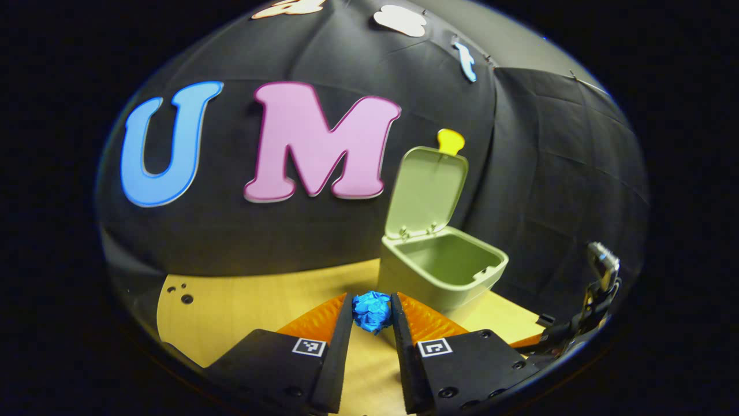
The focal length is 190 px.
Query: depth of the crumpled blue paper ball at (372, 310)
No need to be exact. Use a full sentence.
Result: The crumpled blue paper ball at (372, 310) lies at roughly 111mm from the camera.
Query: depth of the surface at (228, 196)
No need to be exact. Tell me briefly.
Result: The surface at (228, 196) lies at roughly 320mm from the camera.
Query: depth of the surface at (361, 212)
No need to be exact. Tell me briefly.
Result: The surface at (361, 212) lies at roughly 533mm from the camera.
Query: depth of the surface at (388, 346)
No need to be exact. Tell me briefly.
Result: The surface at (388, 346) lies at roughly 338mm from the camera.
Query: depth of the surface at (350, 172)
No need to be exact. Tell me briefly.
Result: The surface at (350, 172) lies at roughly 444mm from the camera.
Query: depth of the surface at (275, 313)
No need to be exact. Tell me briefly.
Result: The surface at (275, 313) lies at roughly 388mm from the camera.
Query: Estimate the camera's range to the surface at (448, 257). No need to be exact. Use a full sentence.
Result: As far as I can tell, the surface at (448, 257) is 413mm from the camera.
